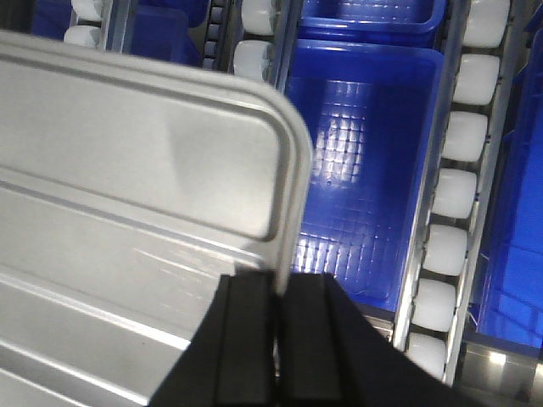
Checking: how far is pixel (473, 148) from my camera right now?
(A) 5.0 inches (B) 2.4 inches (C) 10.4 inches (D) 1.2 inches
(C) 10.4 inches
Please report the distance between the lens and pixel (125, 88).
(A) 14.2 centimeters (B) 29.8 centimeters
(A) 14.2 centimeters
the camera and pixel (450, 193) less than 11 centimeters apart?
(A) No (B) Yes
(A) No
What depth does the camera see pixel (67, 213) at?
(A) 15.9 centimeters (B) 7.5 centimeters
(A) 15.9 centimeters
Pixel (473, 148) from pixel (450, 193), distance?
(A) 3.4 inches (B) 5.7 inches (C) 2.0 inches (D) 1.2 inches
(D) 1.2 inches
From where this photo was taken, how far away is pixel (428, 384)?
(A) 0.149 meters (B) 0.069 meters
(B) 0.069 meters
